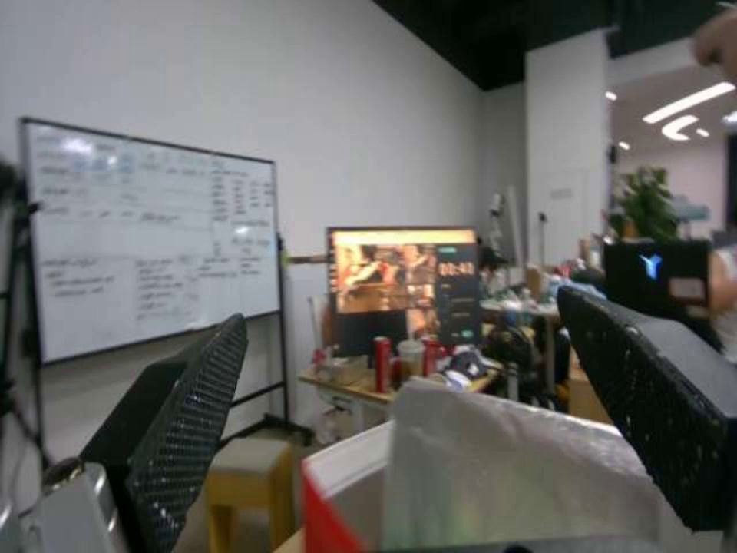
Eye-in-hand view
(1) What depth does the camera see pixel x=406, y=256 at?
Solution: About 142.4 centimeters from the camera.
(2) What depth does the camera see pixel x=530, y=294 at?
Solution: Estimated at 258.6 centimeters.
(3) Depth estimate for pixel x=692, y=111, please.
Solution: Its depth is about 482.1 centimeters.
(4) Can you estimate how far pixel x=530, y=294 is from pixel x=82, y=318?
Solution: That's roughly 265.9 centimeters.
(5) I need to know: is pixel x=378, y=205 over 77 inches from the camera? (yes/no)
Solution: yes
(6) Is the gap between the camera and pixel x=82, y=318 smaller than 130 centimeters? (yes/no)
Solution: no
